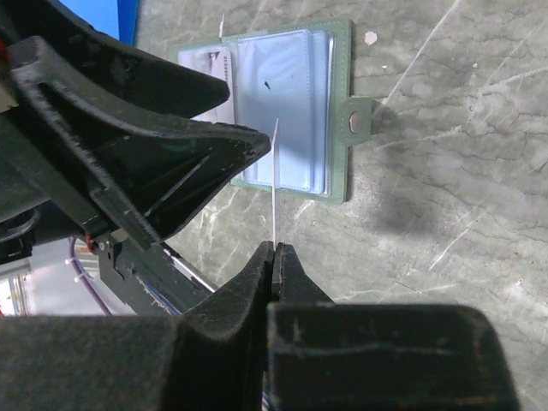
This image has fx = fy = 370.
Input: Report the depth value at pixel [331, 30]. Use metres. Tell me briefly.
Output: Maybe 0.202 m.
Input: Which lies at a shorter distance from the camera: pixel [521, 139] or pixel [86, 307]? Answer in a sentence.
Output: Pixel [521, 139] is closest.
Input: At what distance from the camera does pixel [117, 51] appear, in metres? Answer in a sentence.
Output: Pixel [117, 51] sits about 0.190 m away.
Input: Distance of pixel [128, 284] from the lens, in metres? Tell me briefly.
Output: Depth: 0.455 m.
